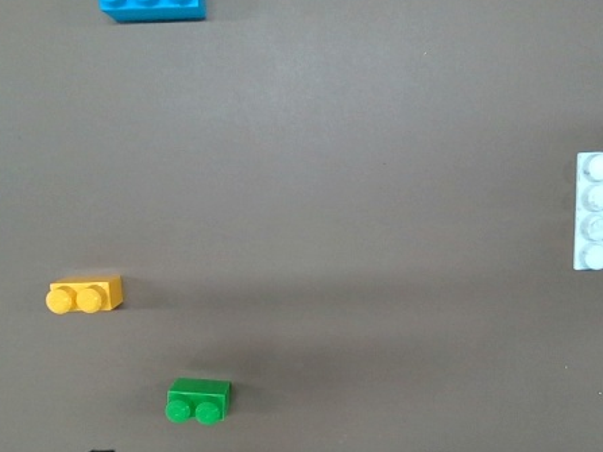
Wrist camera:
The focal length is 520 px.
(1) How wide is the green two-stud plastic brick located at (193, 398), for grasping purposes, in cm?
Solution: 6.5 centimetres
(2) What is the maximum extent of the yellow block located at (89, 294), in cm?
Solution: 7.4 centimetres
